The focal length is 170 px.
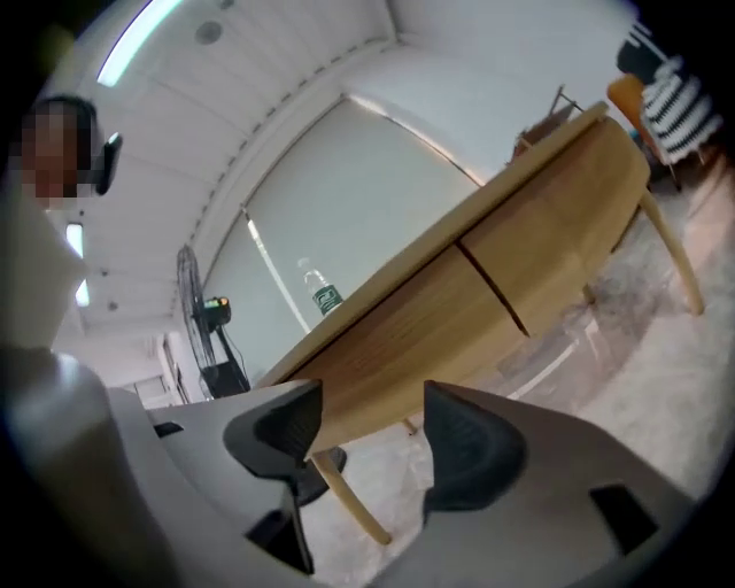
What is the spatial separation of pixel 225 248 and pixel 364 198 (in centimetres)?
228.0

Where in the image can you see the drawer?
(402,332)

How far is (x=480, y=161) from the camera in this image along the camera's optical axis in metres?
0.917

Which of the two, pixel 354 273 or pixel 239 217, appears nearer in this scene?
pixel 354 273

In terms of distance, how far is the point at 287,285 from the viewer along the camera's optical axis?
1713 mm

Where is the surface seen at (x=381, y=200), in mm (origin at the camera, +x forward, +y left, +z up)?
(1362, -109, 793)

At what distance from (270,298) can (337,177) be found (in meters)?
1.461

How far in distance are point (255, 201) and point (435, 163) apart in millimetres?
2219

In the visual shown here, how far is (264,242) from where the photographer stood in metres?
1.843

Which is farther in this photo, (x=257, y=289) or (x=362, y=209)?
(x=257, y=289)

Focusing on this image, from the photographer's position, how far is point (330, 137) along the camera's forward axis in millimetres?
1537

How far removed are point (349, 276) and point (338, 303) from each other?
3.526ft

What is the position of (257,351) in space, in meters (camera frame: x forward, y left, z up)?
(1.939, 1.417, -0.739)

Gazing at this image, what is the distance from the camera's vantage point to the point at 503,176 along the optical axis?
0.098 m

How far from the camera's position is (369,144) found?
1387mm

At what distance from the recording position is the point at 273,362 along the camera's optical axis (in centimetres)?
184.1

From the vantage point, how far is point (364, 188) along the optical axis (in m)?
1.411

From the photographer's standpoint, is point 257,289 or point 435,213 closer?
point 435,213
